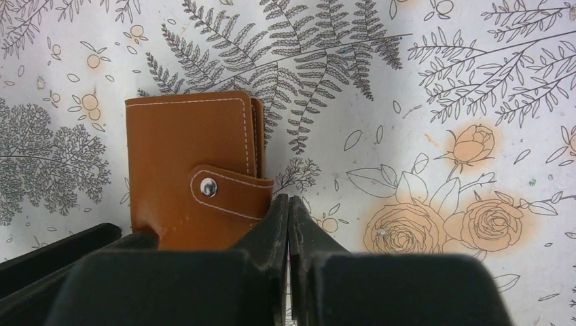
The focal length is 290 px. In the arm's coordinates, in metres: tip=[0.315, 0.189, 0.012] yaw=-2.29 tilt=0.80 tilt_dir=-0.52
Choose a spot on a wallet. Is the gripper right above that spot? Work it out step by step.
Wallet: at (200, 189)
Where the gripper would land: (292, 198)
Error right in the picture ≈ -0.042 m
Error up in the picture ≈ 0.007 m
Picture right, in the arm's axes = (cos(yaw), sin(yaw)) = (cos(-2.29), sin(-2.29)) = (-0.659, -0.752)
Picture up, in the arm's axes = (-sin(yaw), cos(yaw)) = (0.752, -0.659)
Move = error right × picture right + error up × picture up = -0.042 × (-0.659, -0.752) + 0.007 × (0.752, -0.659) = (0.033, 0.027) m
New position = tip + move = (0.315, 0.189) + (0.033, 0.027) = (0.348, 0.216) m
Distance to move = √(0.033² + 0.027²) = 0.043 m
Lined up (within 0.02 m)? 0.043 ≥ 0.02, so no
